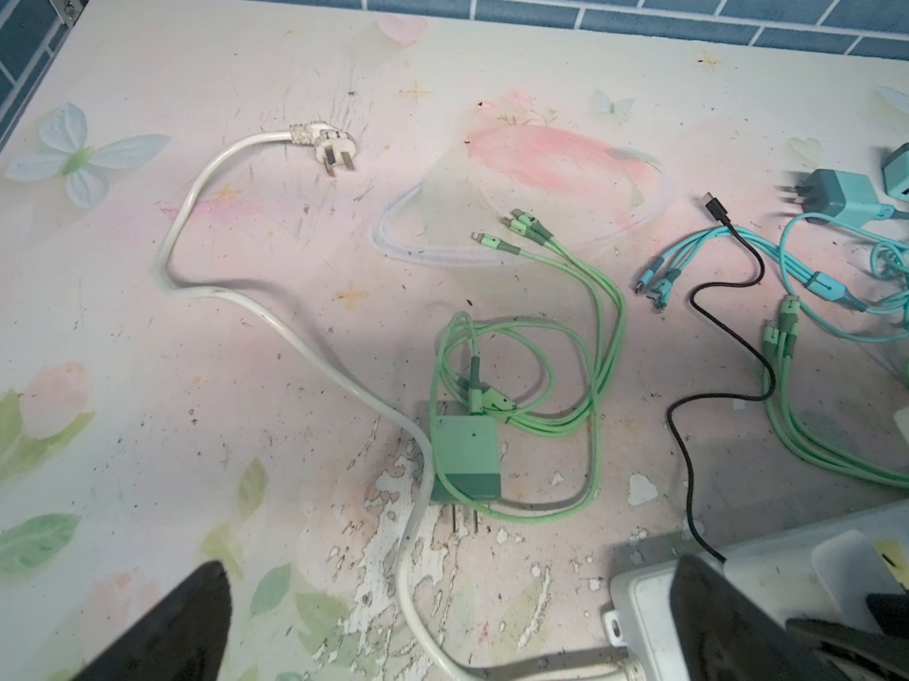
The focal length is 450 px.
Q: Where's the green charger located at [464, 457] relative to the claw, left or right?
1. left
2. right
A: 2. right
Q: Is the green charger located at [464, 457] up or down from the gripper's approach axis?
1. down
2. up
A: 1. down
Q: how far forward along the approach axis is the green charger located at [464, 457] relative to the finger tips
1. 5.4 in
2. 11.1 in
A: 1. 5.4 in
